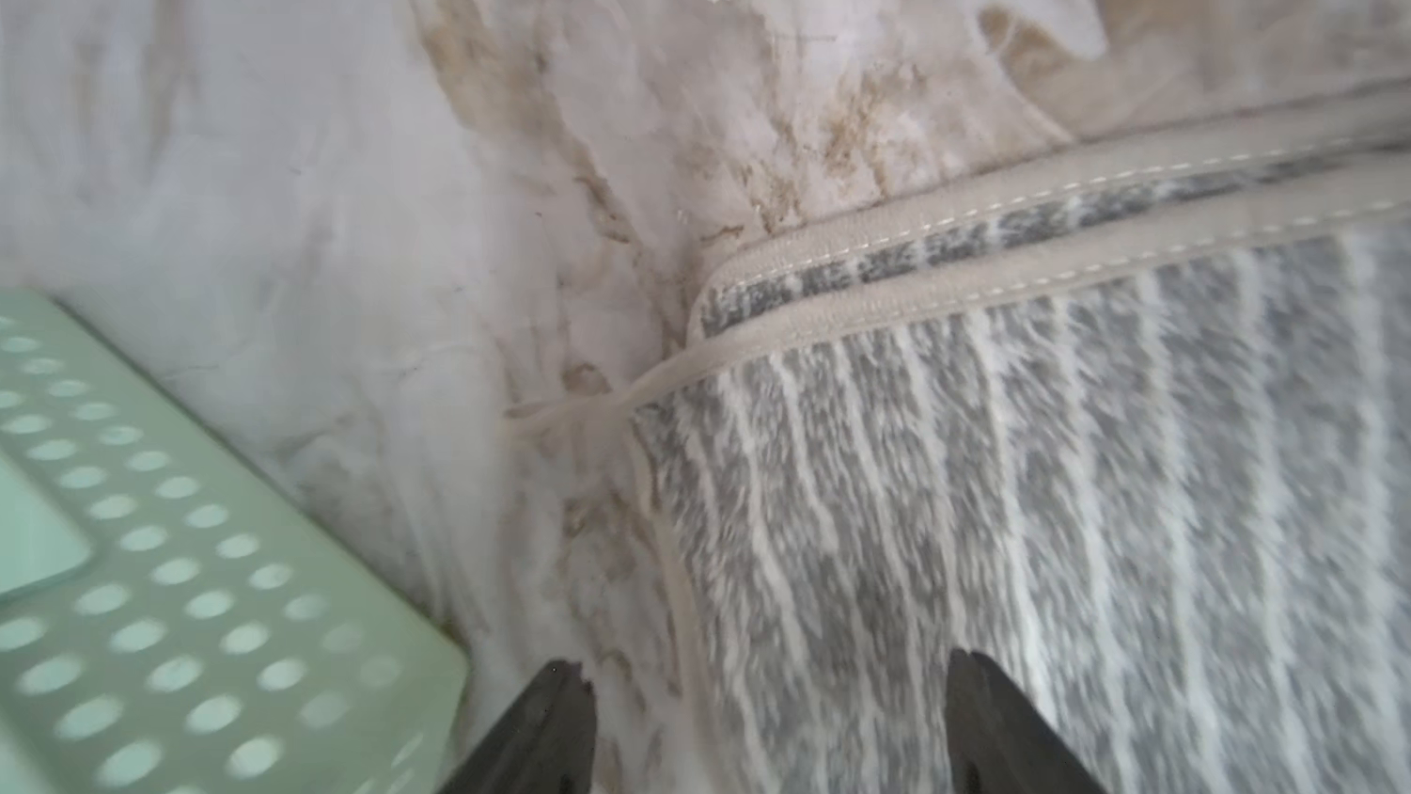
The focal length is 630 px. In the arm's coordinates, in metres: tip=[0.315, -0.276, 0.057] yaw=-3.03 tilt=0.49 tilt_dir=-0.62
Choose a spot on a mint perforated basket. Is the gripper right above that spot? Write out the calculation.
Mint perforated basket: pixel (164, 690)
Spot straight below the gripper: (846, 553)
Gap right in the image ≈ -0.148 m
Gap up in the image ≈ -0.034 m
Image right, in the arm's axes = (cos(yaw), sin(yaw)) = (cos(-3.03), sin(-3.03)) = (-0.994, -0.111)
Image up, in the arm's axes = (-sin(yaw), cos(yaw)) = (0.111, -0.994)
Move = gap right * image right + gap up * image up = -0.148 * (-0.994, -0.111) + (-0.034) * (0.111, -0.994) = (0.143, 0.050) m
Goal = tip + move = (0.315, -0.276) + (0.143, 0.050) = (0.458, -0.226) m
Length of the move = sqrt(0.143^2 + 0.050^2) = 0.151 m
Lined up (within 0.02 m)? 0.151 >= 0.02, so no
